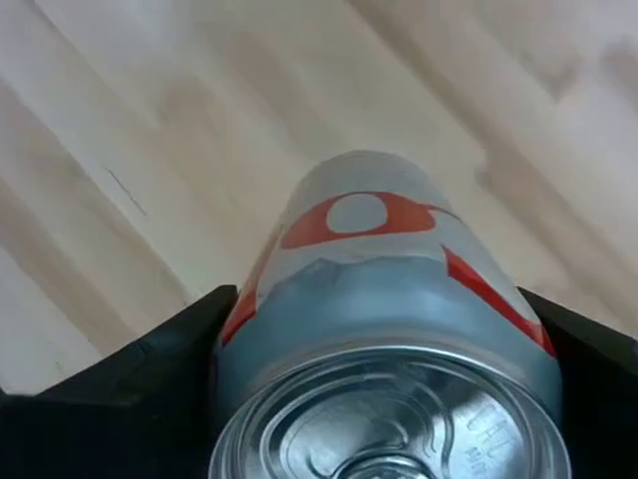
camera depth of the point at (116, 99) - 25.6 cm
the point at (101, 185) depth (from camera) - 26.2 cm
the point at (496, 129) camera range - 21.9 cm
which nearer the point at (352, 135) or the point at (76, 285) - the point at (352, 135)
the point at (487, 159) depth value - 22.2 cm
the point at (399, 100) z-depth - 22.7 cm
direct distance the point at (116, 99)–the point at (399, 100) - 16.4 cm
